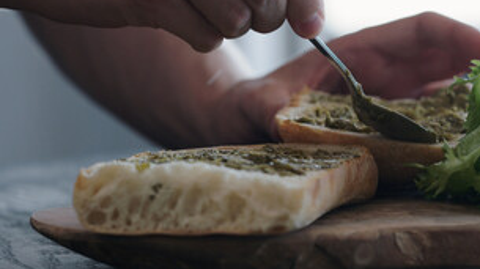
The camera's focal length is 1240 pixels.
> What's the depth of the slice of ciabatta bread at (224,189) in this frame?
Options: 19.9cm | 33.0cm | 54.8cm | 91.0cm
54.8cm
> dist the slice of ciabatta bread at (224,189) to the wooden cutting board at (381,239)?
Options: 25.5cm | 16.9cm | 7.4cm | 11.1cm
7.4cm
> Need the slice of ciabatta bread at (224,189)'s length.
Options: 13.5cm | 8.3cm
13.5cm
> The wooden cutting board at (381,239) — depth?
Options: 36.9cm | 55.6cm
55.6cm
